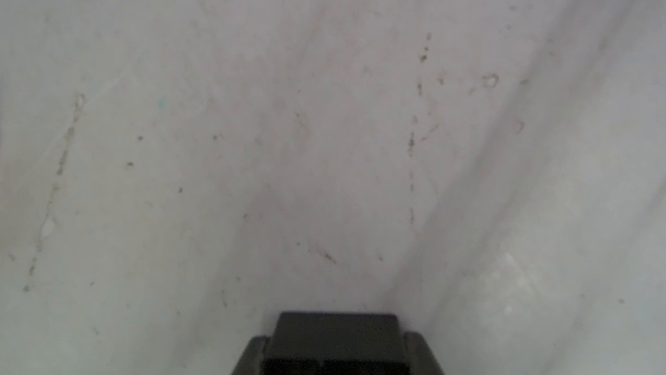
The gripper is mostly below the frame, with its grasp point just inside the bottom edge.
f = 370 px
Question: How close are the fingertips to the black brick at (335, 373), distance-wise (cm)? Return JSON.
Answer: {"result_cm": 1.7}

